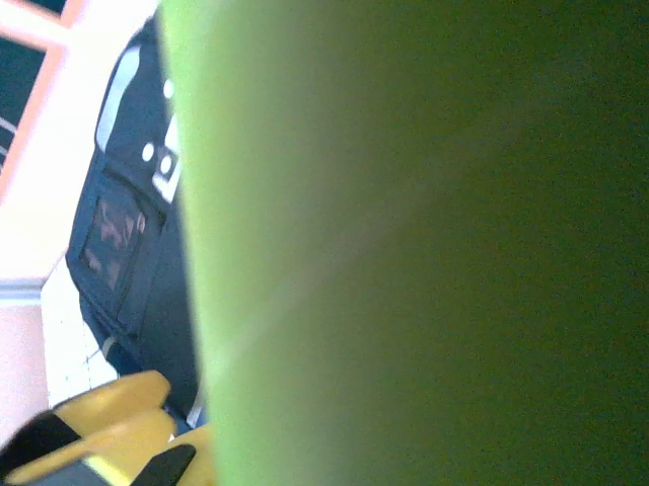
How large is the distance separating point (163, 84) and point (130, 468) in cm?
30.8

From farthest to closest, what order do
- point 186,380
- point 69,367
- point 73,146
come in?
point 69,367
point 73,146
point 186,380

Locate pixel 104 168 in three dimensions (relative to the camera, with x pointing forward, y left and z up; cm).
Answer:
(41.1, 22.7, 8.2)

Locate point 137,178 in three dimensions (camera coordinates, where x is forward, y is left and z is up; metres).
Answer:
(0.374, 0.175, 0.064)

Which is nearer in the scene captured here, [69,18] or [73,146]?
[69,18]

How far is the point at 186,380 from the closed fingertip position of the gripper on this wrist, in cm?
23.8

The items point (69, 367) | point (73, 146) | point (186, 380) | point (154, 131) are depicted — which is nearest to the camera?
point (186, 380)

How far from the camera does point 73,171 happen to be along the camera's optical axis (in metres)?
0.556

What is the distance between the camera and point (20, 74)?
1.357 ft

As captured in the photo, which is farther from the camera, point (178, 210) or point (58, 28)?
point (58, 28)

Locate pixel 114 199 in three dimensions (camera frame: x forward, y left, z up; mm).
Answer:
(403, 213, 48)

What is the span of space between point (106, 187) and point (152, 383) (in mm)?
238

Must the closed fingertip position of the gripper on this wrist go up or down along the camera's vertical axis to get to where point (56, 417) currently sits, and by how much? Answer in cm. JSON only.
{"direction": "down", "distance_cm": 6.8}

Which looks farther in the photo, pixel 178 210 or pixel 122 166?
pixel 122 166

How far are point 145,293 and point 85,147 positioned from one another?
0.958 ft

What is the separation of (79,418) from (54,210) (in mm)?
494

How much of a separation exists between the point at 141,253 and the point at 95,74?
227 millimetres

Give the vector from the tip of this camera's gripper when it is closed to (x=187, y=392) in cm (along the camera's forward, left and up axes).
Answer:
(20.1, 10.3, -7.3)

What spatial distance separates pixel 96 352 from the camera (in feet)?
1.857

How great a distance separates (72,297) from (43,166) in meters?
0.224

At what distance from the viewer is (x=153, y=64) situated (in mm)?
365

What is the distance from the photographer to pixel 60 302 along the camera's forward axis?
69.1 centimetres

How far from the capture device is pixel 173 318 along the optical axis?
311 millimetres

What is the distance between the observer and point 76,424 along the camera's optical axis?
24.1cm

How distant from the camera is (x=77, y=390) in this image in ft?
2.009

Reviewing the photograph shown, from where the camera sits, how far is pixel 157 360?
1.070ft
